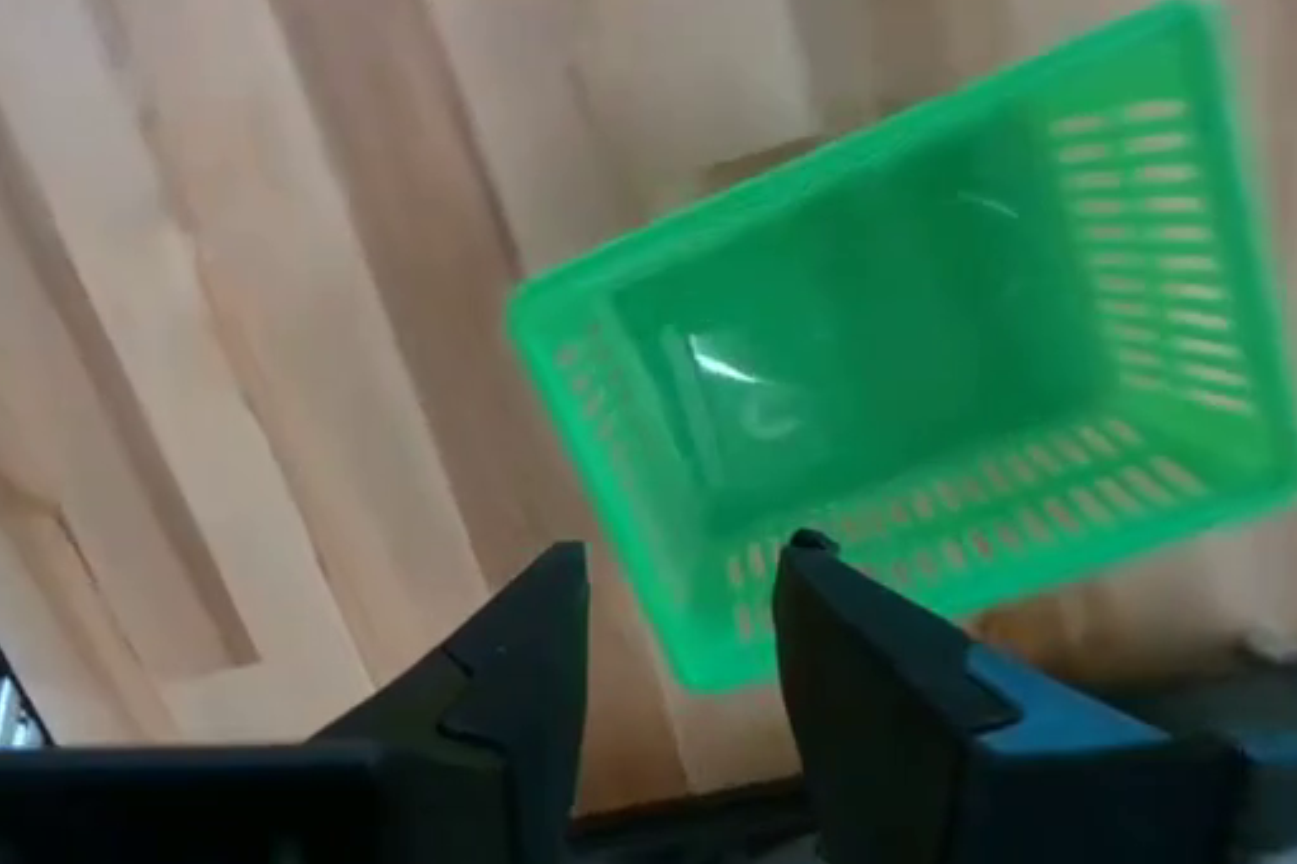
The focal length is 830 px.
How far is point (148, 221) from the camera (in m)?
0.242
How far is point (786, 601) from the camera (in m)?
0.098
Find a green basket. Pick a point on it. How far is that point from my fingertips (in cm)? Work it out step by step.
Where the fingertips would meet: pixel (688, 573), depth ~ 10.9 cm
Green basket: pixel (928, 353), depth ~ 23.6 cm
Forward = object depth - fingertip depth = 23.6 - 10.9 = 12.7 cm
Right of the fingertips ~ 8.1 cm
Down from the fingertips ~ -4.1 cm
Distance = sqrt(forward**2 + right**2 + down**2) = sqrt(12.7**2 + 8.1**2 + (-4.1)**2) = 15.6 cm
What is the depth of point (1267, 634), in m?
0.254
